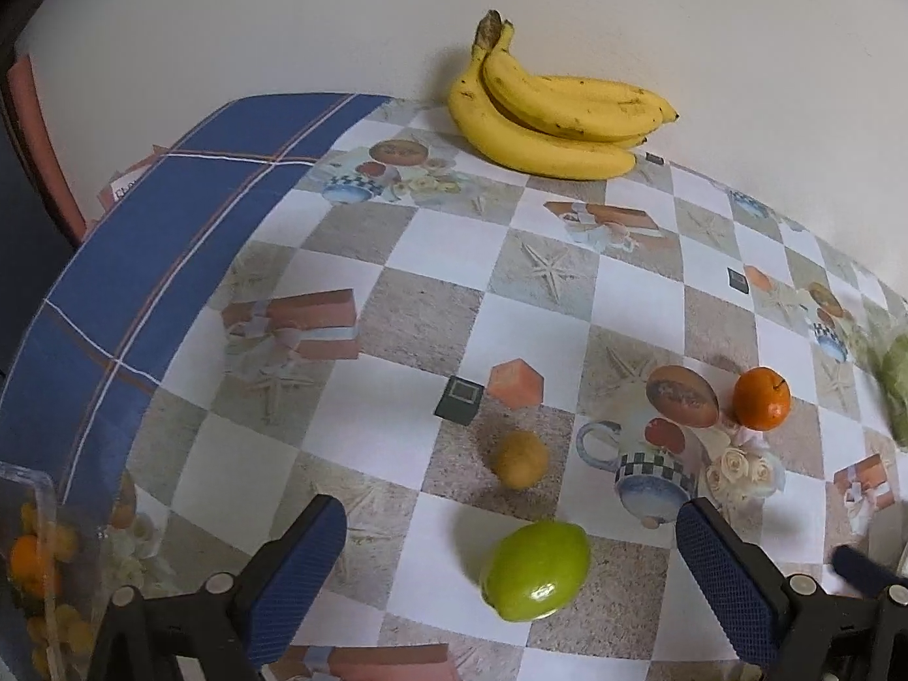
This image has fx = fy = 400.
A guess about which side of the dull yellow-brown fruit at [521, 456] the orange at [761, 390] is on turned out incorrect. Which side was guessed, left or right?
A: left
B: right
A
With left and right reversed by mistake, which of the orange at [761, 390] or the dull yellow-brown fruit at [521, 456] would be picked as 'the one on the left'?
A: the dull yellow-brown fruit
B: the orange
B
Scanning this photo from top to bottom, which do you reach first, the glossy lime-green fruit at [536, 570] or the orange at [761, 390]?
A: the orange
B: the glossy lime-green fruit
A
